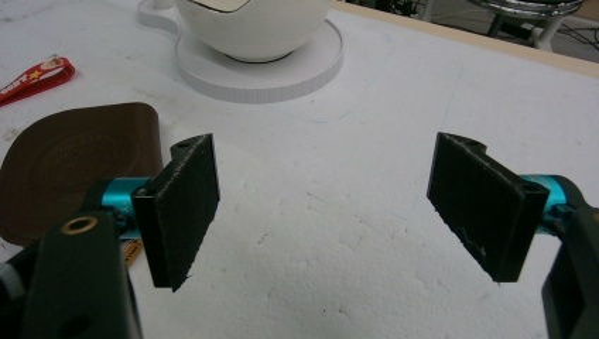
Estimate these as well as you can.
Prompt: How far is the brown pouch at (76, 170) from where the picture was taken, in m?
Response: 0.177 m

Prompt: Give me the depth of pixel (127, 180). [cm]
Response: 8.5 cm

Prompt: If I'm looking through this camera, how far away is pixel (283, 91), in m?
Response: 0.259 m

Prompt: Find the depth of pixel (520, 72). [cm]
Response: 29.8 cm

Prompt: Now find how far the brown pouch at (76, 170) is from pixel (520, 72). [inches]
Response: 14.9 in

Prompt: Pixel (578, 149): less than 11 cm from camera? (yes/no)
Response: no

